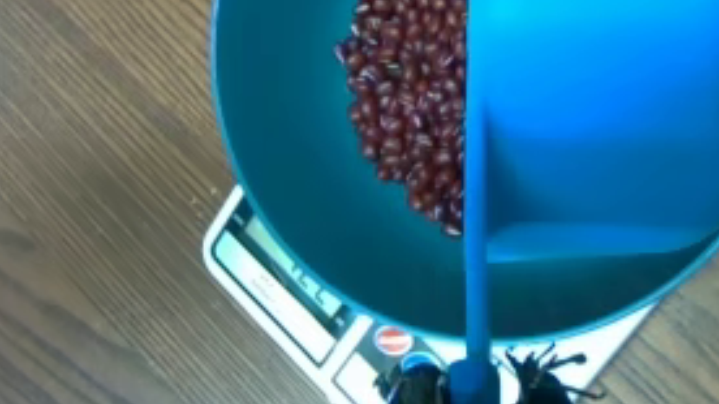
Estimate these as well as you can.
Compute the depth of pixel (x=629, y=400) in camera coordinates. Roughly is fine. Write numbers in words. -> Three hundred two millimetres.
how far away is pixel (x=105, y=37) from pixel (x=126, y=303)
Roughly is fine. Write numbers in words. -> One hundred twenty-one millimetres.
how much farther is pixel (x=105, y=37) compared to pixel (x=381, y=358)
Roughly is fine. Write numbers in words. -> Eighty-one millimetres.
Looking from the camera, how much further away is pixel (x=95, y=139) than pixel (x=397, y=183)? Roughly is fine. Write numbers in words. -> One hundred twenty-one millimetres.
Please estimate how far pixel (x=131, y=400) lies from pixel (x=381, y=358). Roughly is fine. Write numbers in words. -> One hundred thirty-three millimetres.
